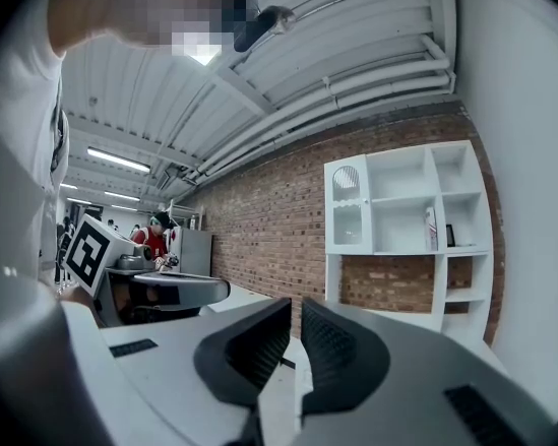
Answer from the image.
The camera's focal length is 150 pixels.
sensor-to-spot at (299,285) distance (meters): 1.41
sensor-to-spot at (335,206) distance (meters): 0.96
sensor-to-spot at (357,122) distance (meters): 1.24
